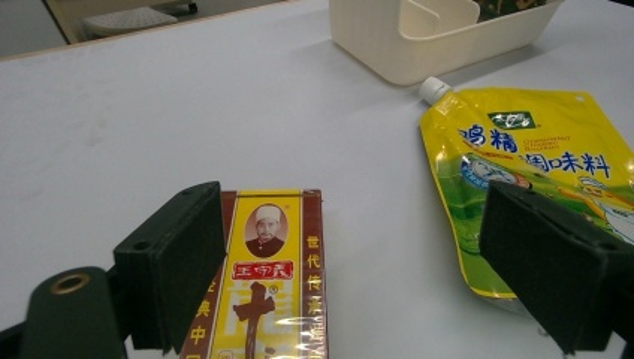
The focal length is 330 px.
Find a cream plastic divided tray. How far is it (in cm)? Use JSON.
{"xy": [414, 39], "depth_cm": 25.8}
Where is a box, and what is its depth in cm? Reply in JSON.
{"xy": [260, 316], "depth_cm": 13.6}
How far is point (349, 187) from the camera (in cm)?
21.7
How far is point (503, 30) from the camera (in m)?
0.304
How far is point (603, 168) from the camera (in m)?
0.219
